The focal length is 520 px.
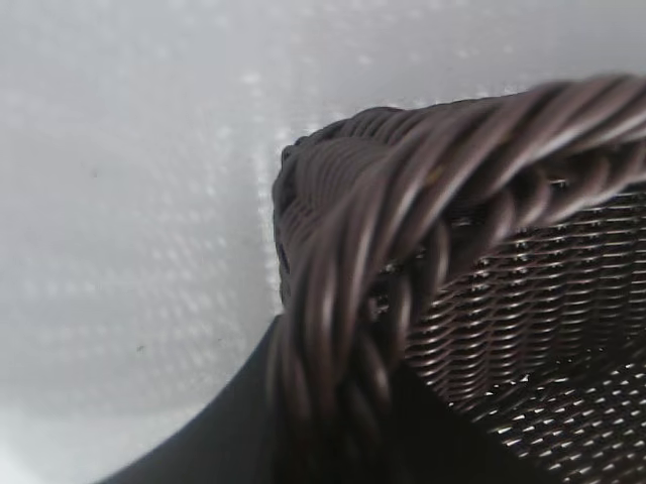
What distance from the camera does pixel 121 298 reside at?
19.0 centimetres

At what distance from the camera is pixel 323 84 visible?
0.629 ft

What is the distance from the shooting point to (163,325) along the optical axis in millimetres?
199

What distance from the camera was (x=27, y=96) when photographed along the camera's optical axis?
16.0 cm

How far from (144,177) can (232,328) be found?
7.0 centimetres

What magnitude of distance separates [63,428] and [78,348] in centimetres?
3.7

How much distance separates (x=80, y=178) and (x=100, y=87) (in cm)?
3.1

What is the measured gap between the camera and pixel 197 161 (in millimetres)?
184

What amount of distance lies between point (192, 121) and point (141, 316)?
0.075m

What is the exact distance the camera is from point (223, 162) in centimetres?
18.7

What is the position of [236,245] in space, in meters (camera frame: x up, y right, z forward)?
(-0.006, -0.035, 0.199)

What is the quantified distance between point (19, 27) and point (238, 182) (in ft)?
0.263

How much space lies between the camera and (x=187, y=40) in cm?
17.1

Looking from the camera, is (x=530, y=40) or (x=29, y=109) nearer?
(x=29, y=109)

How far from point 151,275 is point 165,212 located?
0.025 metres

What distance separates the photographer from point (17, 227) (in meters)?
0.170

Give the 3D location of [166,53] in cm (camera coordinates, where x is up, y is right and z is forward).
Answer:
(5.7, -5.3, 17.1)

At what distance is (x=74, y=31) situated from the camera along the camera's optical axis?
160mm

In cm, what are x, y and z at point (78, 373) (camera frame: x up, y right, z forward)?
(-5.4, -9.3, 19.4)
